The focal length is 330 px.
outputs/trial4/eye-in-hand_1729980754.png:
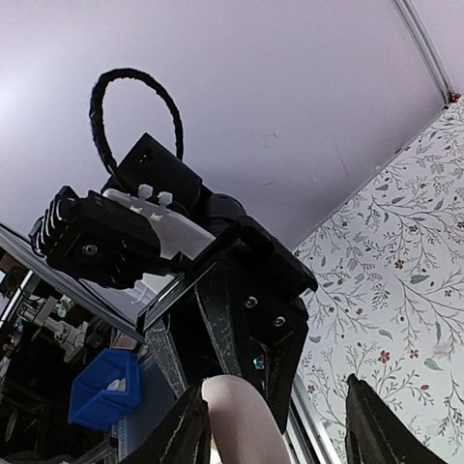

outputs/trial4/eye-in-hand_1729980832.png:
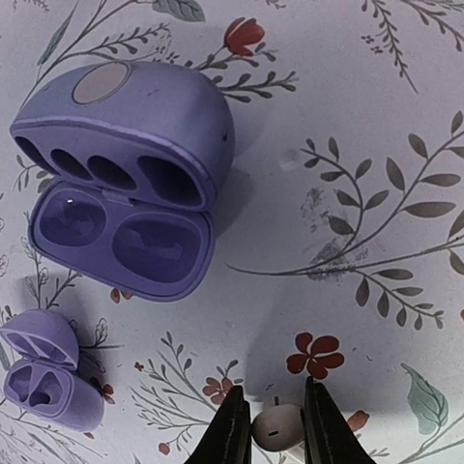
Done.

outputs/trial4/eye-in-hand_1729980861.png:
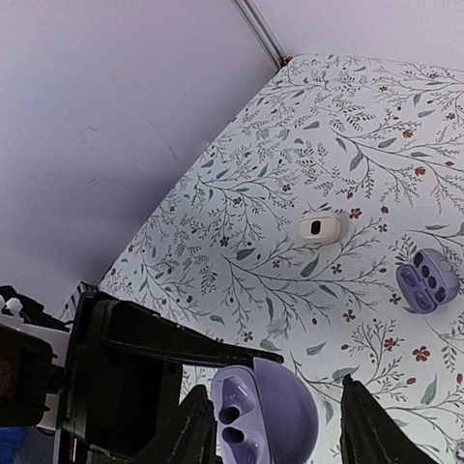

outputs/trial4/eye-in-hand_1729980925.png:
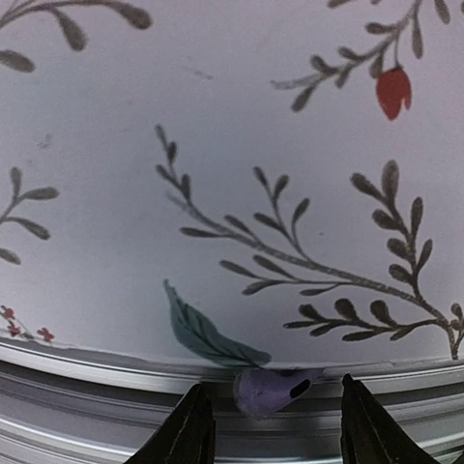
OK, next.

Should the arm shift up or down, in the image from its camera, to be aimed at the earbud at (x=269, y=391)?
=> up
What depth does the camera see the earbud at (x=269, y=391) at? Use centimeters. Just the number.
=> 8.3
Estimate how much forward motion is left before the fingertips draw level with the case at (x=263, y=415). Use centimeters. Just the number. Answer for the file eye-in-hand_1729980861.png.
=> 0.5
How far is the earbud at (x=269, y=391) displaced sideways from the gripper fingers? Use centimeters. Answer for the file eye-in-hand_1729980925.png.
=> left 0.2
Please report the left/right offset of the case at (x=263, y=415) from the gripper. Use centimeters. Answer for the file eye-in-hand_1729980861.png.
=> left 0.4
